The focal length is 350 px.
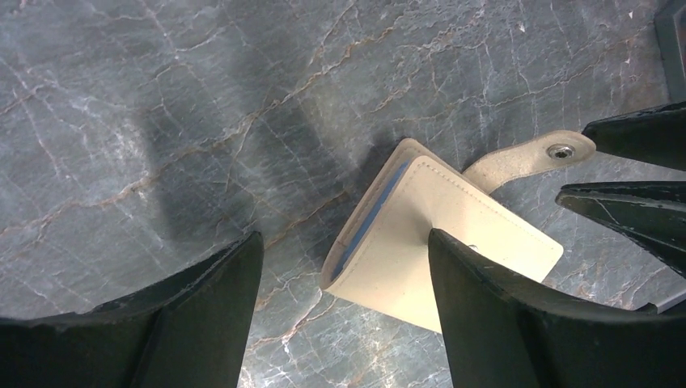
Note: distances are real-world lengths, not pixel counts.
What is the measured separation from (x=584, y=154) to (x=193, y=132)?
15.6cm

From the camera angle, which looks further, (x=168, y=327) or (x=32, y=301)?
(x=32, y=301)

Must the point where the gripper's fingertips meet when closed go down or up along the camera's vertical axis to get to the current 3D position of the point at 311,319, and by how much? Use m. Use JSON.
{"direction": "down", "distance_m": 0.044}

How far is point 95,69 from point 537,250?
7.90 inches

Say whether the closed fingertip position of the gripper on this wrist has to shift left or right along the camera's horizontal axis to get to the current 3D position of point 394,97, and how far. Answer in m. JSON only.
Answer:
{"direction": "right", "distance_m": 0.022}

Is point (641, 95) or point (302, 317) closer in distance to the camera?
point (302, 317)

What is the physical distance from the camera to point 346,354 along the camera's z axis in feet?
0.617

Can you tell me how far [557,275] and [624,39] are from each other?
144 mm

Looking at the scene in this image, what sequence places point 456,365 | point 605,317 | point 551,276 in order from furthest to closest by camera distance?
point 551,276
point 456,365
point 605,317

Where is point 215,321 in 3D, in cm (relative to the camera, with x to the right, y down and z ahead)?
(-3.7, 3.5, 9.6)

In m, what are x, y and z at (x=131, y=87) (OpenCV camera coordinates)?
(-0.076, -0.037, 0.121)

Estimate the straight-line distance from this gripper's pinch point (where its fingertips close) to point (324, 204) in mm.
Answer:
19

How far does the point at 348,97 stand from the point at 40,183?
4.58 inches

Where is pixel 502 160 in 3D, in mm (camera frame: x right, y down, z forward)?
(74, -17, 167)

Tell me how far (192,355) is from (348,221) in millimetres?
93

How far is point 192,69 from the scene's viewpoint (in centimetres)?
12.6

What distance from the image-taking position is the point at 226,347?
0.339 ft

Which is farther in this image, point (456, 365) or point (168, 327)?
point (456, 365)

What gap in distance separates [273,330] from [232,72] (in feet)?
0.386

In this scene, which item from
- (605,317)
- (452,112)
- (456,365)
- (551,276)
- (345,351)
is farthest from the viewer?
(551,276)

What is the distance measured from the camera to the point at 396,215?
146 millimetres

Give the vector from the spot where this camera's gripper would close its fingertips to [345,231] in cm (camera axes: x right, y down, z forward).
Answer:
(0.1, -0.2, 1.3)

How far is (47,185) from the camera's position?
0.121 metres

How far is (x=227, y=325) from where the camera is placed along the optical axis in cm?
10.5

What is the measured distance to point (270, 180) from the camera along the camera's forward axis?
147 millimetres

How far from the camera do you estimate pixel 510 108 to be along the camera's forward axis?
0.176m

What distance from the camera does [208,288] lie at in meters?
0.091
